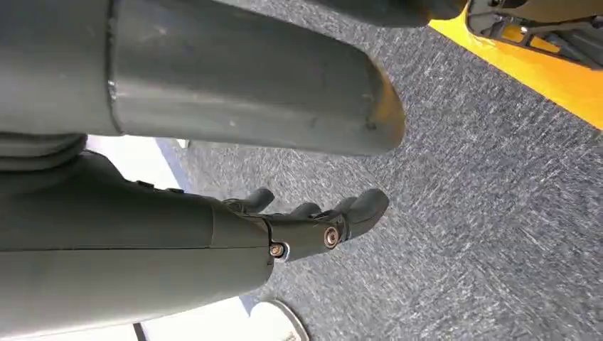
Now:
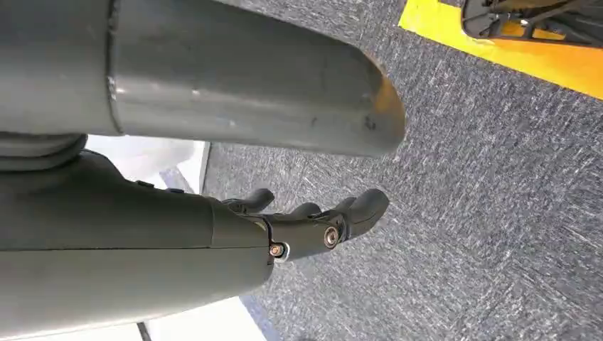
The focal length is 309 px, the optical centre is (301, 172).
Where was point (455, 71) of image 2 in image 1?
[451, 65]
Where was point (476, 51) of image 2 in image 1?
[475, 49]
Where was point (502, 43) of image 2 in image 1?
[500, 45]
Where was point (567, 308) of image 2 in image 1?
[508, 299]
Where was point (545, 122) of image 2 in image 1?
[524, 130]
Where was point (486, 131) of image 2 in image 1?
[470, 130]
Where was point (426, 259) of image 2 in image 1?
[394, 240]
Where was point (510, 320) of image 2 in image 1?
[458, 303]
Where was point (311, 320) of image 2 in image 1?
[281, 281]
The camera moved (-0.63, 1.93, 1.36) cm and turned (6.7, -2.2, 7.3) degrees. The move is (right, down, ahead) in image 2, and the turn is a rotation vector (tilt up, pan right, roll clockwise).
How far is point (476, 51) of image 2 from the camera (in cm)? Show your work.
Match in image 1: (475, 49)
Lens distortion: small
With the camera's turn undone = (475, 49) rotated by (-6.7, 2.2, -7.3) degrees = (468, 66)
Disparity in y = 66 - 51 = 15 px
Pixels from centre = 66 - 172 = -106 px
Depth = (focal length * move down - pixels from centre * move ahead) / disparity = (309 * 1.93 - (-106) * 1.36) / 15 = (596.37 - (-144.16)) / 15 = 740.53 / 15 = 49.4 cm
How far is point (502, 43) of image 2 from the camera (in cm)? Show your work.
Match in image 1: (500, 45)
Lens distortion: small
With the camera's turn undone = (500, 45) rotated by (-6.7, 2.2, -7.3) degrees = (492, 59)
Disparity in y = 59 - 43 = 16 px
Pixels from centre = 59 - 172 = -113 px
Depth = (focal length * move down - pixels from centre * move ahead) / disparity = (309 * 1.93 - (-113) * 1.36) / 16 = (596.37 - (-153.68)) / 16 = 750.05 / 16 = 46.9 cm
